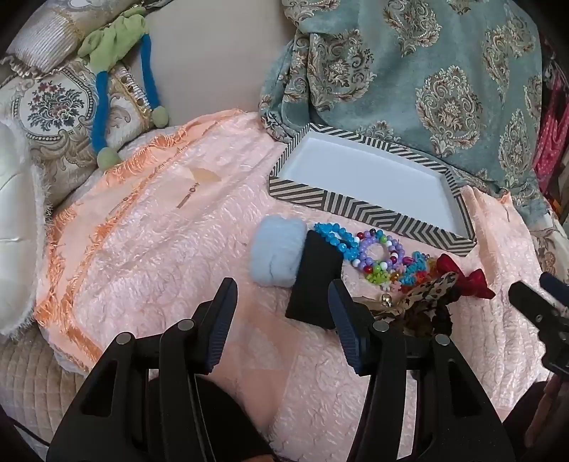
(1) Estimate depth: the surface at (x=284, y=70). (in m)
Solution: 0.405 m.
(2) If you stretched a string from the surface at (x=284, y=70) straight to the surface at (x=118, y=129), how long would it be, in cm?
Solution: 46.8 cm.
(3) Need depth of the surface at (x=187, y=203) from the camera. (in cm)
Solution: 30.3 cm.
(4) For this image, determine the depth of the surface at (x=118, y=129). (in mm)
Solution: 433 mm.
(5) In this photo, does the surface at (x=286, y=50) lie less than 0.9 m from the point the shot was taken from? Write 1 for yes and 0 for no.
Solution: 1
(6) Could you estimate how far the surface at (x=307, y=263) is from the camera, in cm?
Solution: 20.5 cm.
